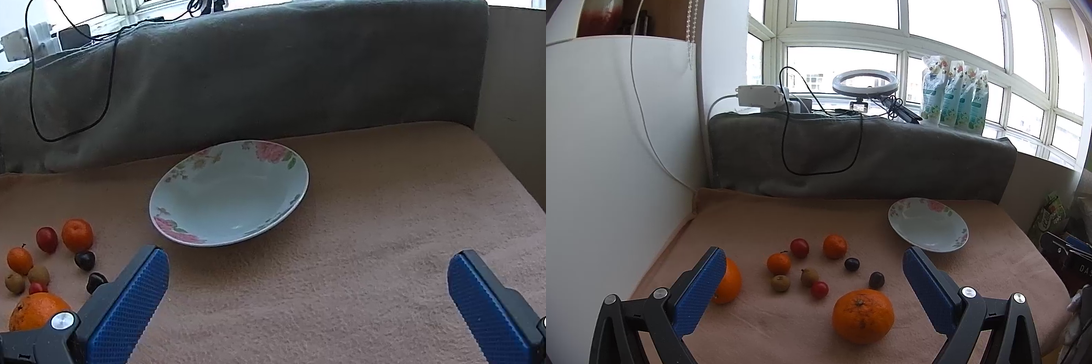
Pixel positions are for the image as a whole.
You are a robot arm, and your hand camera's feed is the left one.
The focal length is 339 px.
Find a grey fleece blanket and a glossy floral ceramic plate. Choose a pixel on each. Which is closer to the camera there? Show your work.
Grey fleece blanket: at (250, 71), depth ≈ 39.7 cm
Glossy floral ceramic plate: at (216, 225), depth ≈ 34.2 cm
Comparison: 34.2 < 39.7
Closer to the camera: glossy floral ceramic plate
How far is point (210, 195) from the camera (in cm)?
38.4
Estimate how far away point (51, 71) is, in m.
0.36
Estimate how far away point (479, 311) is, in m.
0.08
